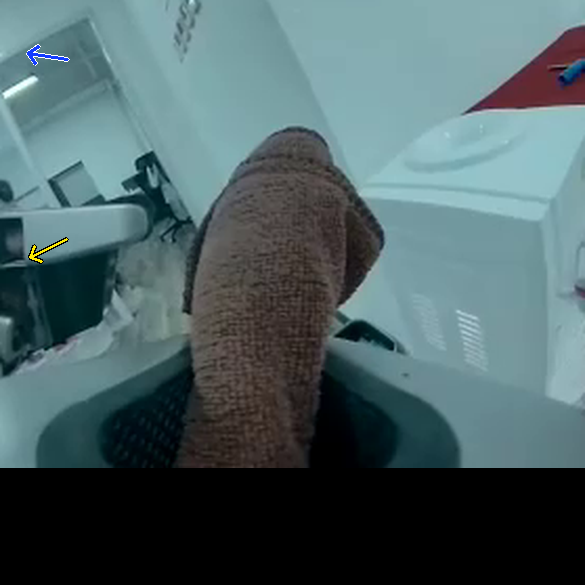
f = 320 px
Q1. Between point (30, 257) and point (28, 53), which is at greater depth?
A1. point (28, 53)

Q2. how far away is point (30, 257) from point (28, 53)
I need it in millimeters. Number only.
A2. 2857

